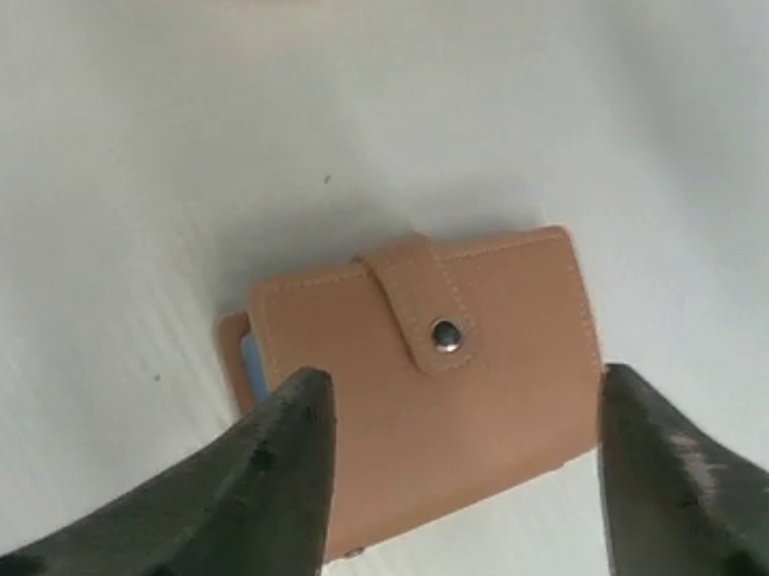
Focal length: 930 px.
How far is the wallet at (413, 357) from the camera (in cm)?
27.0
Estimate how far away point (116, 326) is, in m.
0.244
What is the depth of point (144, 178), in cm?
25.2
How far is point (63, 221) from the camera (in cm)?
24.1
